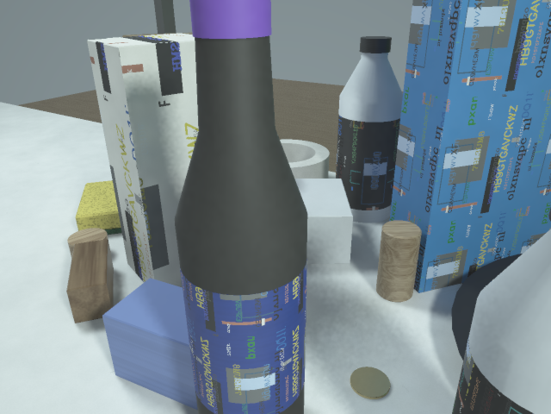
(1) How far from the camera would you say the box at pixel (148, 140) is, in cm?
Solution: 32.3 centimetres
(2) how far away is the cylinder at pixel (398, 260) from the camera in this shot
In cm, please.
Solution: 34.9 centimetres
(3) Camera-to-block at pixel (90, 280) range, in cm?
Solution: 34.5 centimetres
(4) I'm trying to tell which is farther from the camera, the bottle at pixel (369, 132) or pixel (134, 206).
Solution: the bottle at pixel (369, 132)
